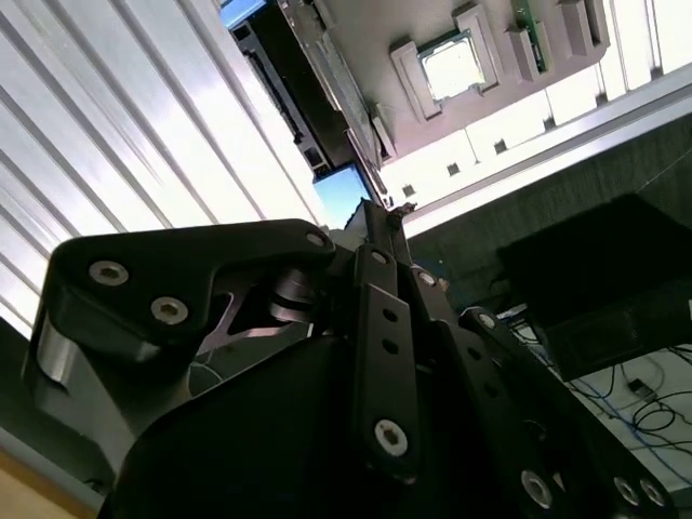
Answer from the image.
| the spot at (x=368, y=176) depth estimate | 0.188 meters. |
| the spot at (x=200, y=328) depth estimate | 0.073 meters. |
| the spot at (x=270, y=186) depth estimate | 0.356 meters. |
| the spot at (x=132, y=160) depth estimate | 0.344 meters. |
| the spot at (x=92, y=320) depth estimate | 0.069 meters. |
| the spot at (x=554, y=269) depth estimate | 1.157 meters. |
